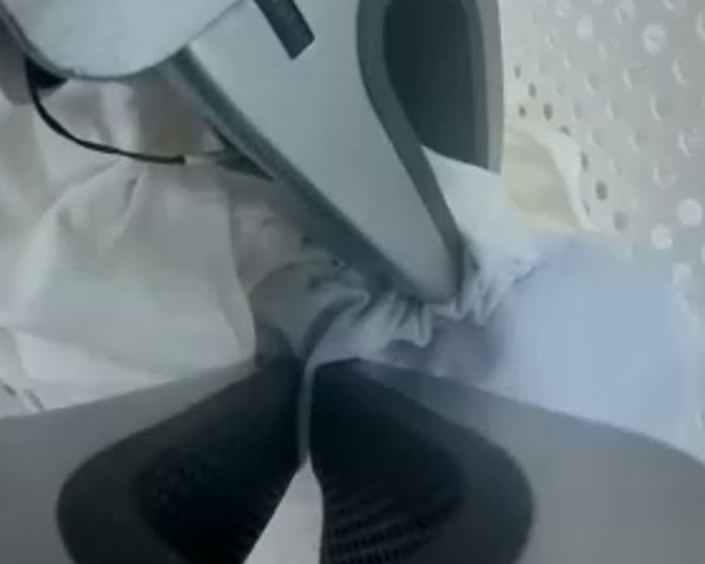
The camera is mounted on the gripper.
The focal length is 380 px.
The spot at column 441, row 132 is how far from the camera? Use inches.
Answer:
4.3 inches
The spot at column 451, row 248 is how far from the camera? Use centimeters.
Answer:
10.0 centimeters
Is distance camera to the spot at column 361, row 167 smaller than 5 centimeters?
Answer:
nope
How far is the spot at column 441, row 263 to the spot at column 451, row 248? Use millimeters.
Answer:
9 millimeters
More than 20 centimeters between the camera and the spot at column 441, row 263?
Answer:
nope
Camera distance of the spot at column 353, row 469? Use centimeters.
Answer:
7.7 centimeters
